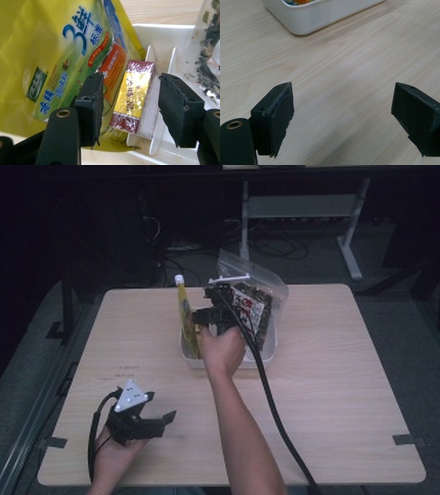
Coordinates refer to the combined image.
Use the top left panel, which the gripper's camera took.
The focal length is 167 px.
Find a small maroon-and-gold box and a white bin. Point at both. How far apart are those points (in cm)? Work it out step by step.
Small maroon-and-gold box: at (133, 96), depth ≈ 13.1 cm
White bin: at (167, 39), depth ≈ 19.8 cm
Difference across the image ≈ 7.6 cm
Depth difference = 19.8 - 13.1 = 6.7 cm
Total distance = sqrt(difference across the image^2 + depth difference^2) = sqrt(7.6^2 + 6.7^2) = 10.1 cm
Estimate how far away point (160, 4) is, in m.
0.318
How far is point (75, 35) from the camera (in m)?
0.108
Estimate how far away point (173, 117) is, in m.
0.082
